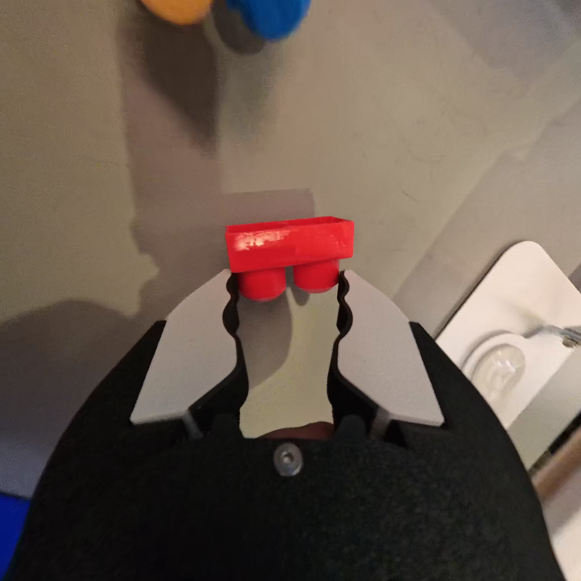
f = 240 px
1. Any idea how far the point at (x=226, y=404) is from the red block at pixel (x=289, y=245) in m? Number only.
0.075
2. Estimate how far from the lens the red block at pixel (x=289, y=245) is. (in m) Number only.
0.118
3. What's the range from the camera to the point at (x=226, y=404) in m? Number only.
0.070
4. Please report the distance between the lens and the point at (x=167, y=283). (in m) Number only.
0.164
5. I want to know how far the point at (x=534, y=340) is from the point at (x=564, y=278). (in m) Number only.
0.066
